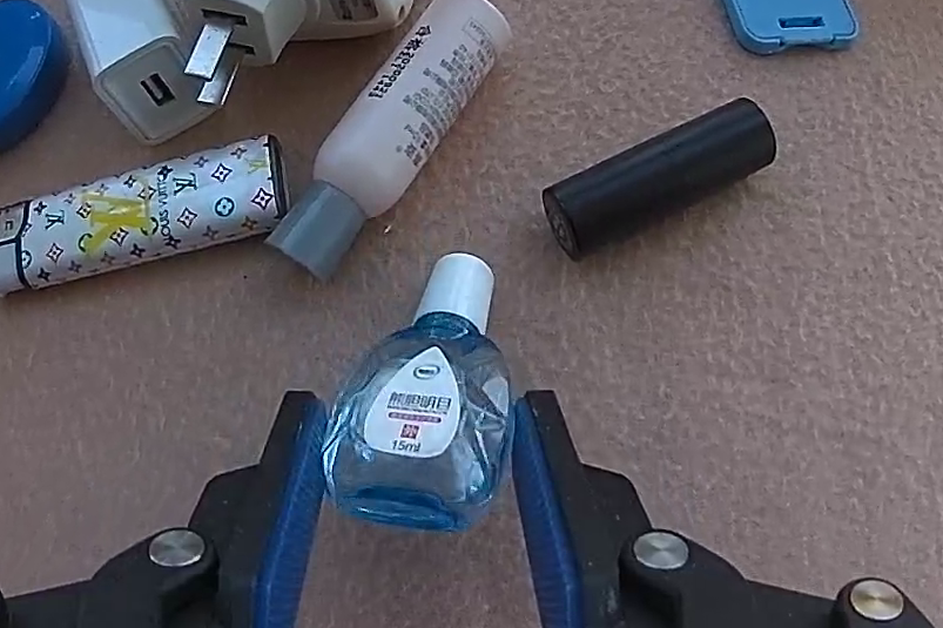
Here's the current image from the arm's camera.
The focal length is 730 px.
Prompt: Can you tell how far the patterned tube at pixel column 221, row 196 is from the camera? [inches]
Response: 6.1 in.

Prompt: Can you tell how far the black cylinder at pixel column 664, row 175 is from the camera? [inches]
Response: 5.6 in.

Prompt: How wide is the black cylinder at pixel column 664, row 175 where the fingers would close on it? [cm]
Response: 1.6 cm.

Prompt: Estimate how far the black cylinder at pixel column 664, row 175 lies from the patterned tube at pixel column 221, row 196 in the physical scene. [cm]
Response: 9.5 cm.

